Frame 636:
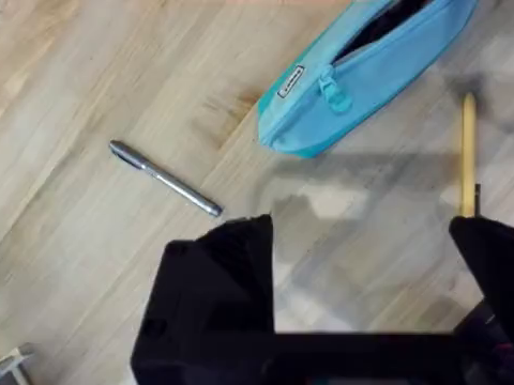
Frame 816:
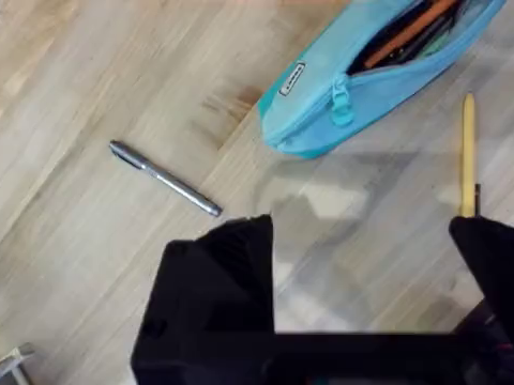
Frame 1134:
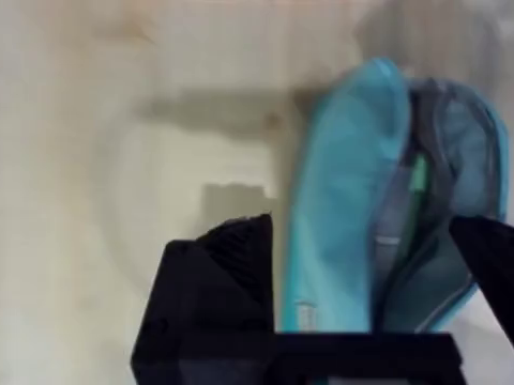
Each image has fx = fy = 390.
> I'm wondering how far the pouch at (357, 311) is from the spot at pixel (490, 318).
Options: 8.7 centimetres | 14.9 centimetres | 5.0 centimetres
14.9 centimetres
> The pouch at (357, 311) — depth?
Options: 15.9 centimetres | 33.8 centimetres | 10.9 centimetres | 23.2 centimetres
23.2 centimetres
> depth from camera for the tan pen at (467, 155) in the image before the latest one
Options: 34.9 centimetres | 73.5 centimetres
34.9 centimetres
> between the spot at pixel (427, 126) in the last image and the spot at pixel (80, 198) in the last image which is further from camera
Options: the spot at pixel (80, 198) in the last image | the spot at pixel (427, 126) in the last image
the spot at pixel (80, 198) in the last image
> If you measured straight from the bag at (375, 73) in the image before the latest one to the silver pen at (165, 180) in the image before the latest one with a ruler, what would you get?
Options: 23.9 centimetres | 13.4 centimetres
23.9 centimetres
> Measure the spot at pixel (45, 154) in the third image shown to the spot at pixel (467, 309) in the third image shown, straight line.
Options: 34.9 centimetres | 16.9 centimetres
34.9 centimetres
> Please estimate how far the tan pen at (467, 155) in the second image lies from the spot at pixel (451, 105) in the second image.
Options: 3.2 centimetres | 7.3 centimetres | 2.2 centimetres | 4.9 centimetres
4.9 centimetres
